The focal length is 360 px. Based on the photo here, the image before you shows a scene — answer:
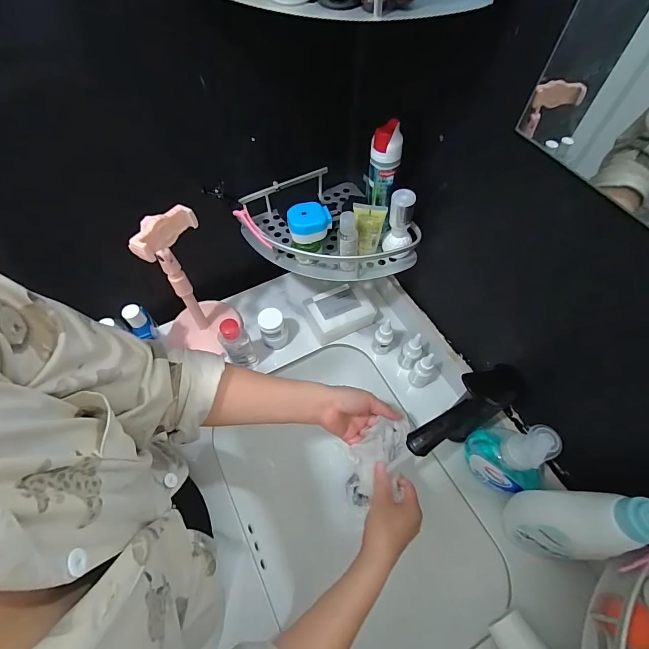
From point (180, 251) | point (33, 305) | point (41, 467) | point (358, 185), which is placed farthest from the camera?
point (358, 185)

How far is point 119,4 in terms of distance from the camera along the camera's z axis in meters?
0.383

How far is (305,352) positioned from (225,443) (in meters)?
0.199

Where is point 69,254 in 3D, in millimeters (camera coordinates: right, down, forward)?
(-416, -114, 581)

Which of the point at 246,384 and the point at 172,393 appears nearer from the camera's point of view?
the point at 172,393

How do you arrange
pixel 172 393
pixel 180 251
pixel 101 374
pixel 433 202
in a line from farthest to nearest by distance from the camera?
pixel 180 251 > pixel 433 202 > pixel 172 393 > pixel 101 374

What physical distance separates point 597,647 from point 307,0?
616mm

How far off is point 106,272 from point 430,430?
59.0 cm

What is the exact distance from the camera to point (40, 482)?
207 millimetres

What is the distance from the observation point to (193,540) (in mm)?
392

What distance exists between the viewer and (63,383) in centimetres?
25.5

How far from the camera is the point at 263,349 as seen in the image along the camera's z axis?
2.058 ft

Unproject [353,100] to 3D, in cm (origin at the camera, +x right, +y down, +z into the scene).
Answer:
(3.8, -29.9, 47.4)

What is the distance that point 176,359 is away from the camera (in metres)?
0.375

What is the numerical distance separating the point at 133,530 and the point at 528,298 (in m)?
0.458

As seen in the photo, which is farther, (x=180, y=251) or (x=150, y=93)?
(x=180, y=251)

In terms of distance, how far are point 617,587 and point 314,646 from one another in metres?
0.307

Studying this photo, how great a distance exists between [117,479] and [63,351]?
10.0 cm

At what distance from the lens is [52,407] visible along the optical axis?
0.781 ft

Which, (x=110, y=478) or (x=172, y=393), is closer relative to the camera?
(x=110, y=478)

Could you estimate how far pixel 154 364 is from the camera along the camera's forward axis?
1.149 feet

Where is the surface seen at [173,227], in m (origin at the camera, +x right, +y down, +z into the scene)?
(-0.179, -0.115, 0.423)

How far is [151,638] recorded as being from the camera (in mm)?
247
